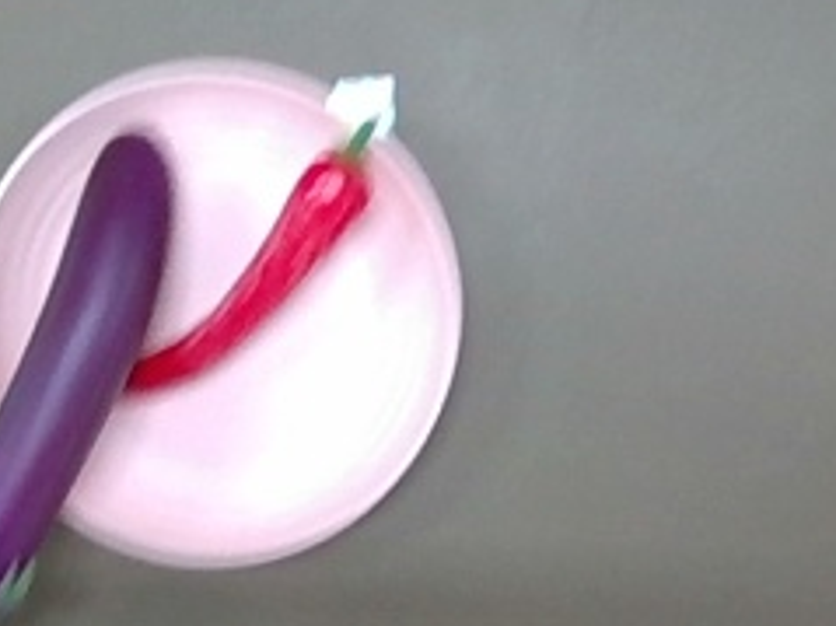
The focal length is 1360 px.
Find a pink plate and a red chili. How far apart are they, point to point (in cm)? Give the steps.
Pink plate: at (253, 463), depth ≈ 56.5 cm
Red chili: at (330, 194), depth ≈ 53.3 cm
Difference in the image plane ≈ 11.2 cm
Depth difference = 56.5 - 53.3 = 3.2 cm
Distance = √(difference in the image plane² + depth difference²) = √(11.2² + 3.2²) = 11.6 cm
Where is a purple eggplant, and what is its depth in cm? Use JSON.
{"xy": [89, 333], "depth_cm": 51.3}
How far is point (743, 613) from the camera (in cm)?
57.8
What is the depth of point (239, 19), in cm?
55.6
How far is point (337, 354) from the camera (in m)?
0.563
